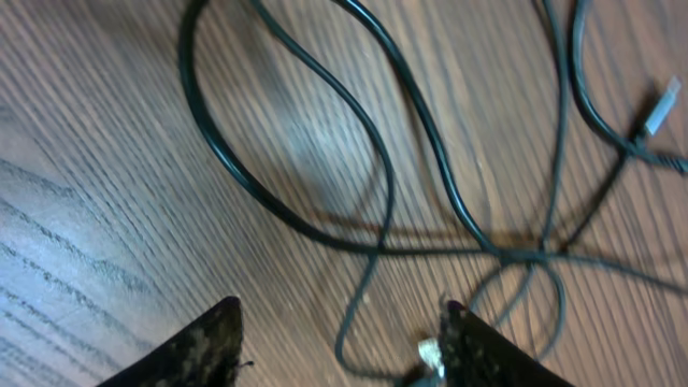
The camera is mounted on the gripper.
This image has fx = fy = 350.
Could you check which is nearer to the camera, the spot at pixel (307,127) or the spot at pixel (495,298)? Answer in a sentence.
Pretty sure it's the spot at pixel (307,127).

Distance from the spot at pixel (71,369) to the spot at pixel (495,298)? (Unit: metres) Tell me briefly.
Around 0.209 m.

How far does the camera sit from the spot at pixel (201,88)? (Unit: metres) Tell me briefly.
Approximately 0.135 m.

What is the Euclidean distance between the spot at pixel (166,180) and the spot at pixel (307,127)? (Unit: metres) Tell me briefly.
Around 0.061 m, point to point.

What distance is the spot at pixel (462,327) from the camera at? (Unit: metres) Tell me briefly.
Depth: 0.077 m.

